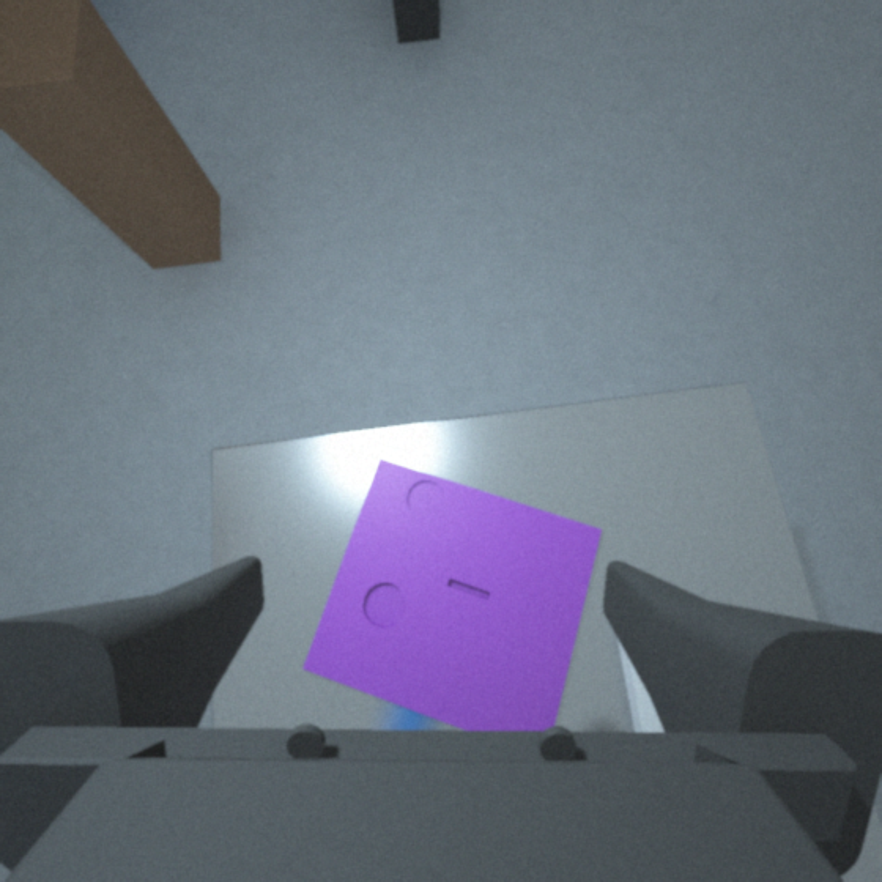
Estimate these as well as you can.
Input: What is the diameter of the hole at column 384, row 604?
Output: 3.8 cm
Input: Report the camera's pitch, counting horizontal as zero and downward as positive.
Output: 77°
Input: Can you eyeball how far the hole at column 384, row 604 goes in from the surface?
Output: 0.7 cm
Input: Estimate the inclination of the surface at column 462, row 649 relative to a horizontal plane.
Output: 0°
